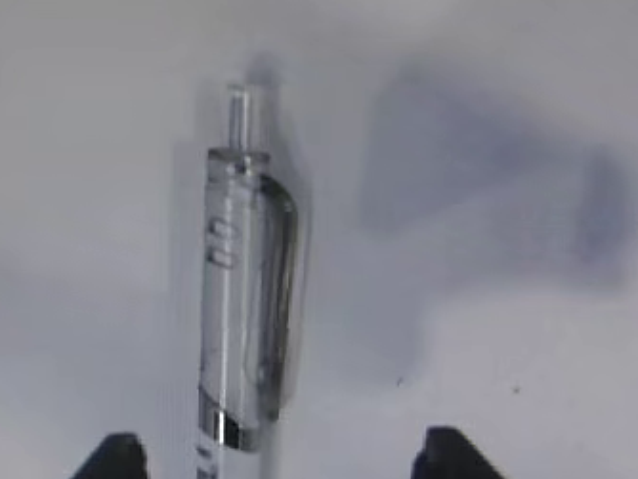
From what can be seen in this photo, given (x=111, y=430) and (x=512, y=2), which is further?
(x=111, y=430)

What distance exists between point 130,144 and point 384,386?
63 millimetres

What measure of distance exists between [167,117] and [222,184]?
17 mm

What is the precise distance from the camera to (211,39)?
16.1 cm

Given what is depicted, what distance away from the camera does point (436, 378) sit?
6.58 inches

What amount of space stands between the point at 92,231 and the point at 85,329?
0.02 meters

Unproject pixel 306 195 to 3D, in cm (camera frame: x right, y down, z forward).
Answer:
(-0.2, -0.8, 16.4)

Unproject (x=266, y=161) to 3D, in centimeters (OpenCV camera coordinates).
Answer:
(-0.9, -1.3, 16.0)

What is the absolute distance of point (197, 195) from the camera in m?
0.17

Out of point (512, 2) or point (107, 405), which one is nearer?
point (512, 2)

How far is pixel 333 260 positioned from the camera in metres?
0.17

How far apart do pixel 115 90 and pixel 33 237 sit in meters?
0.03

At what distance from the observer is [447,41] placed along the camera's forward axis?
0.16 m

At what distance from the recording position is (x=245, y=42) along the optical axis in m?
0.16

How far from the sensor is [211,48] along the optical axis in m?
0.16

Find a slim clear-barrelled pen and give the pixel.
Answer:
[233,413]

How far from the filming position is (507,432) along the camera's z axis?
16.7 cm
